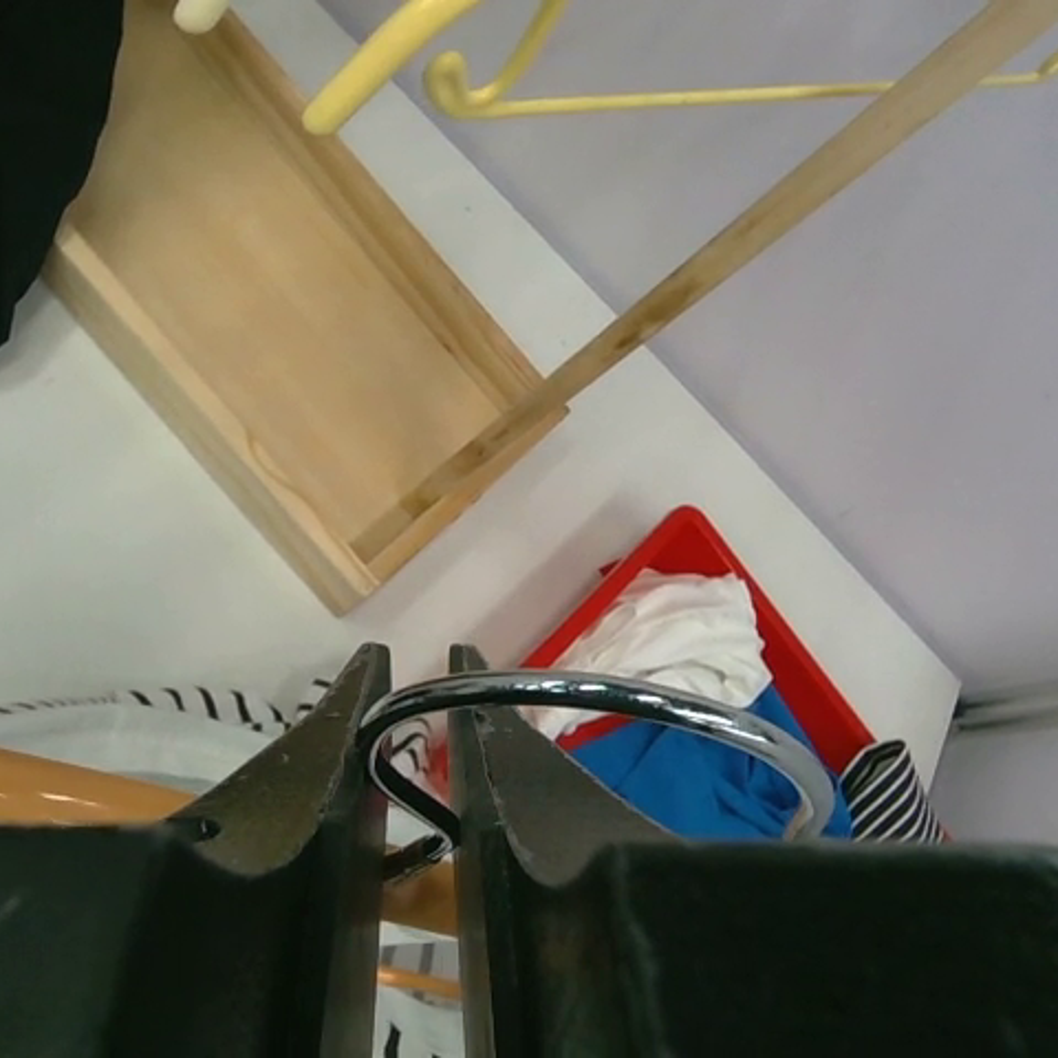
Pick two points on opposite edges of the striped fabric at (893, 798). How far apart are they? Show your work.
True size ≈ 5.3 cm
Opposite edges: (852, 817), (920, 787)
Size in pixels = √((920 − 852)² + (817 − 787)²) = 74 px
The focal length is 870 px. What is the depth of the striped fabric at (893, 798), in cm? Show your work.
Distance = focal length × true size / size in pixels = 870 × 5.3 / 74 = 62.3 cm
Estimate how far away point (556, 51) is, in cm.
67.6
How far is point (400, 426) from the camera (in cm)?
64.3
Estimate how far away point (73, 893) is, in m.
0.032
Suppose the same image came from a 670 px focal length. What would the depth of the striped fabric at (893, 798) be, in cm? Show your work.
Distance = focal length × true size / size in pixels = 670 × 5.3 / 74 = 48.0 cm
